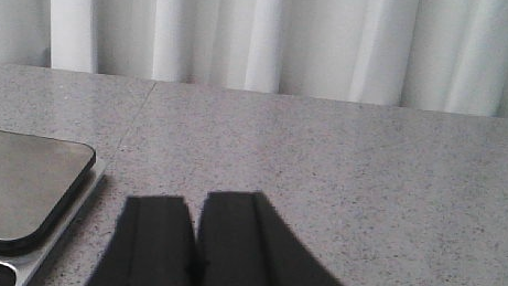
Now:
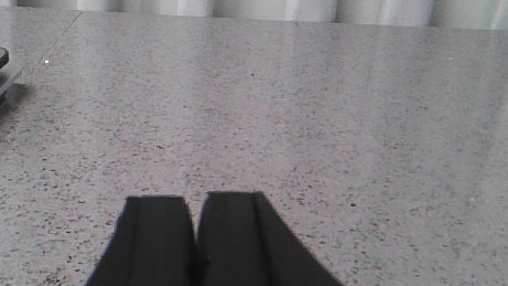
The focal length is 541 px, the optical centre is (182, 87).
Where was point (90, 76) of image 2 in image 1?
[163, 167]
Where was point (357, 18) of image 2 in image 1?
[422, 102]
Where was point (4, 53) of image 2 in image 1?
[92, 153]
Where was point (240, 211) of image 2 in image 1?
on the gripper
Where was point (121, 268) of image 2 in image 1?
on the gripper
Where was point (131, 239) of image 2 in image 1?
on the gripper
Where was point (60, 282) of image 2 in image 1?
out of view
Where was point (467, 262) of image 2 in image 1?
out of view
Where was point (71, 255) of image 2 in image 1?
out of view
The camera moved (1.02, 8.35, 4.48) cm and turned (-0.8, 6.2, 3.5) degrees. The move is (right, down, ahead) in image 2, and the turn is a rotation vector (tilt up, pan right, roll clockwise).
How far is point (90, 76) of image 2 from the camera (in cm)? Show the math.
Same point in image 1: (163, 167)
Lens distortion: small
Corrected for the turn = (163, 167) rotated by (0.8, -6.2, -3.5) degrees = (109, 163)
Parallax in y = 163 - 76 = 87 px
Pixels from centre = 163 - 87 = 76 px
Depth = (focal length * move down - pixels from centre * move ahead) / parallax = (541 * 8.35 - 76 * 4.48) / 87 = (4517.35 - 340.48) / 87 = 4176.87 / 87 = 48.0 cm
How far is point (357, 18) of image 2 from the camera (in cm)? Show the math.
Same point in image 1: (422, 102)
Lens distortion: small
Corrected for the turn = (422, 102) rotated by (0.8, -6.2, -3.5) degrees = (355, 82)
Parallax in y = 82 - 18 = 64 px
Pixels from centre = 82 - 87 = -5 px
Depth = (focal length * move down - pixels from centre * move ahead) / parallax = (541 * 8.35 - (-5) * 4.48) / 64 = (4517.35 - (-22.4)) / 64 = 4539.75 / 64 = 70.9 cm
